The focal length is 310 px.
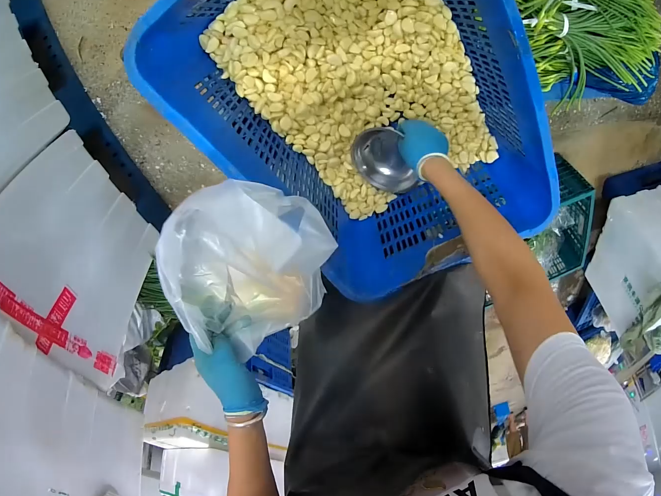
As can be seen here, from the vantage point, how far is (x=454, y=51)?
1.362 ft

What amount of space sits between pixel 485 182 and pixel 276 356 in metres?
1.054

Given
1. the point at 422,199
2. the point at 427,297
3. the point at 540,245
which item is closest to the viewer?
the point at 427,297

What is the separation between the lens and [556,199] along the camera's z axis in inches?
15.52

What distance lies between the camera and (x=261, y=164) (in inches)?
17.30

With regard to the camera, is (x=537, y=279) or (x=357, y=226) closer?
(x=537, y=279)

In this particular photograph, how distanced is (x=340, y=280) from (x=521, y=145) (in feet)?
1.307

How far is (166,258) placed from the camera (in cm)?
29.6

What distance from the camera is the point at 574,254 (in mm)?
908

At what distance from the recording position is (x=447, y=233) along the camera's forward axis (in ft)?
1.786

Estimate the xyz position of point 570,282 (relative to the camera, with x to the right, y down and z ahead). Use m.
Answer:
(1.325, 0.172, 1.301)

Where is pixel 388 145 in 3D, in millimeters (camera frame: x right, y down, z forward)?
(121, -221, 621)

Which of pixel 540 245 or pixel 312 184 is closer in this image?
pixel 312 184

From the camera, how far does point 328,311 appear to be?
0.558m

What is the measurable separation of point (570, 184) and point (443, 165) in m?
0.638

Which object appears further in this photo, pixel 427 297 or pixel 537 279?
pixel 427 297

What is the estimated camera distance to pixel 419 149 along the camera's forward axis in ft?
1.586

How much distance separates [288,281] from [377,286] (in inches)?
7.62

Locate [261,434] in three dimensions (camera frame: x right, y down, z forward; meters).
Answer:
(-0.096, 0.245, 0.344)

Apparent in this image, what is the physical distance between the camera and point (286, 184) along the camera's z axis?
482 mm

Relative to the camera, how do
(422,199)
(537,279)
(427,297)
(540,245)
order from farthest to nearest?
1. (540,245)
2. (422,199)
3. (427,297)
4. (537,279)

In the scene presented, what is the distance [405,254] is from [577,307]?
1730 mm

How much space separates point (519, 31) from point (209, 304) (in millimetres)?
517
